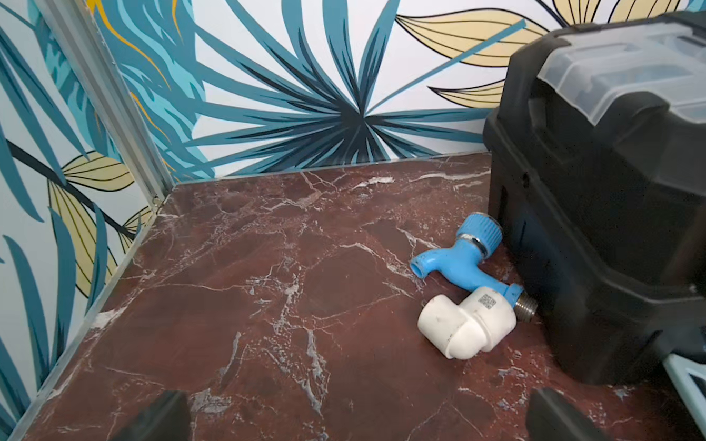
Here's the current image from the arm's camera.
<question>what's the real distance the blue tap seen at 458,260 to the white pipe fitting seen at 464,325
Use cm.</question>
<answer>approx. 7.0 centimetres</answer>
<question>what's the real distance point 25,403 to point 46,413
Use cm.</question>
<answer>approx. 8.4 centimetres</answer>
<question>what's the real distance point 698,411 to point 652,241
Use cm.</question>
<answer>approx. 11.0 centimetres</answer>
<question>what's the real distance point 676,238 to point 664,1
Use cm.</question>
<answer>approx. 41.2 centimetres</answer>
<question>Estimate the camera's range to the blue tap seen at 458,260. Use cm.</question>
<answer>approx. 32.1 centimetres</answer>
